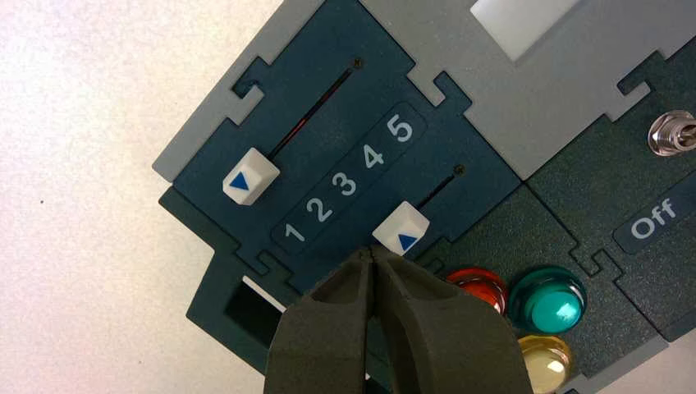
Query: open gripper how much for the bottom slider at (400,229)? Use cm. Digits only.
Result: 1.9
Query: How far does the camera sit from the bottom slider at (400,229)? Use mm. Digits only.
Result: 132
